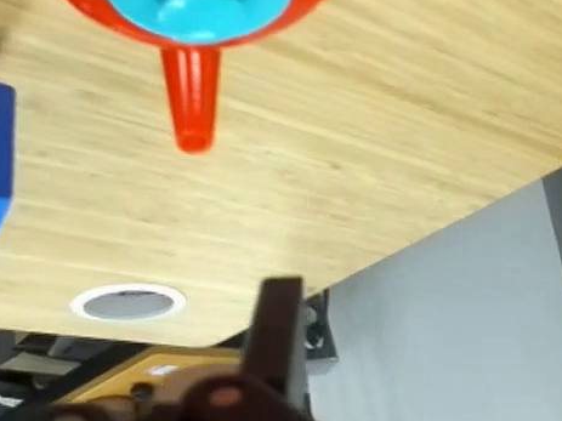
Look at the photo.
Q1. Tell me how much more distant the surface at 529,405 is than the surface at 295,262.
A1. 11.4 inches

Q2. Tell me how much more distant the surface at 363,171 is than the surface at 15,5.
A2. 7.1 inches

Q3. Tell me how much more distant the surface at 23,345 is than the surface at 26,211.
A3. 81.8 inches

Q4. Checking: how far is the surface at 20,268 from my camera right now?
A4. 27.3 inches

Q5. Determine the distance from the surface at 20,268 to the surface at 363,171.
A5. 10.9 inches

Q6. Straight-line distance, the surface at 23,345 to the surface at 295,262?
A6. 83.5 inches

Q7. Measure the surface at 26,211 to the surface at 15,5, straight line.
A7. 8.7 inches

